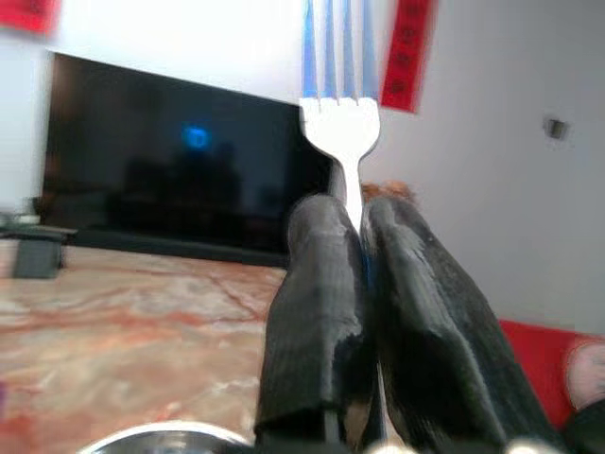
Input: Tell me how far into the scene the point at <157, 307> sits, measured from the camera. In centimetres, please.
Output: Approx. 59.3 cm
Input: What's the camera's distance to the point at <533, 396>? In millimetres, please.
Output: Approx. 62 mm
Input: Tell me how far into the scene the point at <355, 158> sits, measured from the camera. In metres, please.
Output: Approx. 0.112 m
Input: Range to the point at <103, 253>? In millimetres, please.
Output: Approx. 878 mm
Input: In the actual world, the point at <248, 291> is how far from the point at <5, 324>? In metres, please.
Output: Approx. 0.376 m
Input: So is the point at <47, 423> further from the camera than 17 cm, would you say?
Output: Yep
